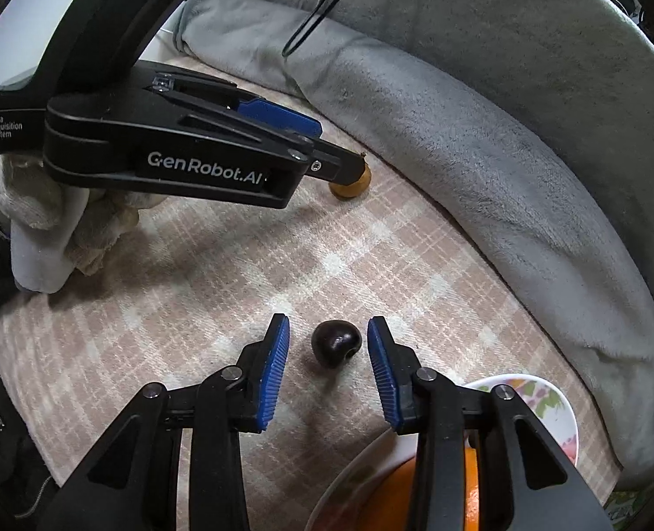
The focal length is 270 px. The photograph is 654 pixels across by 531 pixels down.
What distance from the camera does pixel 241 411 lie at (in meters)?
0.068

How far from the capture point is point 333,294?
0.485 ft

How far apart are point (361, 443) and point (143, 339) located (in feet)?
0.440

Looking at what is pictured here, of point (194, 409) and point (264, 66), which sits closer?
point (194, 409)

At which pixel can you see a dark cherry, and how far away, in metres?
(335,343), 0.121 metres

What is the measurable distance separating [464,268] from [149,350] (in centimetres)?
19.9

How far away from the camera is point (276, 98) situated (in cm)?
20.6

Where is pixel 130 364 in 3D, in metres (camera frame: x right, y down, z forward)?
(-0.113, 0.059, 0.118)

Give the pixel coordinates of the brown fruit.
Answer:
(355,187)

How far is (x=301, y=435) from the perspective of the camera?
0.119 meters

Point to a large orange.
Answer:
(393, 503)

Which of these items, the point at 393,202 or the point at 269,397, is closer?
the point at 269,397

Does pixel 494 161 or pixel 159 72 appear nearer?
pixel 159 72

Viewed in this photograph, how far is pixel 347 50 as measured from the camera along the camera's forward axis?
151 millimetres

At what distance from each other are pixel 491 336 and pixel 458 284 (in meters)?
0.042

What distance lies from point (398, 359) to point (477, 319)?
0.090 m

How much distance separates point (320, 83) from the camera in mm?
177

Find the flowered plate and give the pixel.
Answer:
(555, 397)

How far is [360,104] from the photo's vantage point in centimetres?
16.7

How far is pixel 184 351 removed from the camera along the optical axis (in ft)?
0.419

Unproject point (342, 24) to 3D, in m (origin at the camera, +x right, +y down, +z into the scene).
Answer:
(0.014, -0.209, 0.164)
